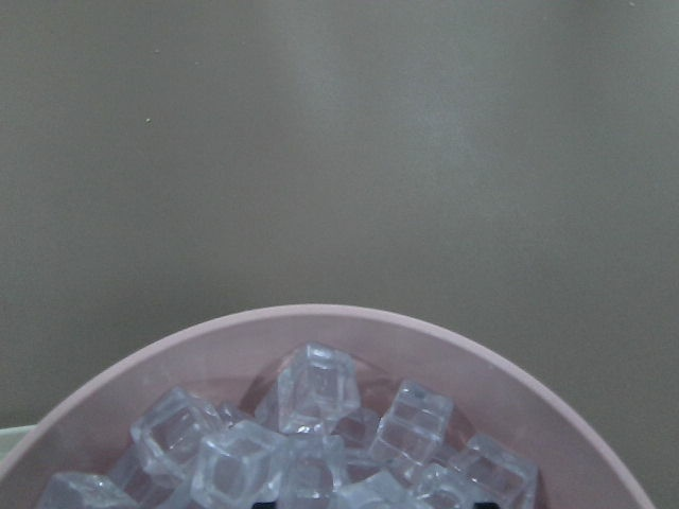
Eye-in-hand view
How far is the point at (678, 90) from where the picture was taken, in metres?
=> The depth is 0.334 metres.
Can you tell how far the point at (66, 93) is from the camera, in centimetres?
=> Roughly 31.0 centimetres from the viewpoint.
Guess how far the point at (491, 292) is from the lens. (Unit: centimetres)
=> The depth is 26.7 centimetres.
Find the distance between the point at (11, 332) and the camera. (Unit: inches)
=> Its depth is about 9.7 inches.
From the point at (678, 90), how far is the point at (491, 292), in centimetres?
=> About 21.0 centimetres, straight-line.
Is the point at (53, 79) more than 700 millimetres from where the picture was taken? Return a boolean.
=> False
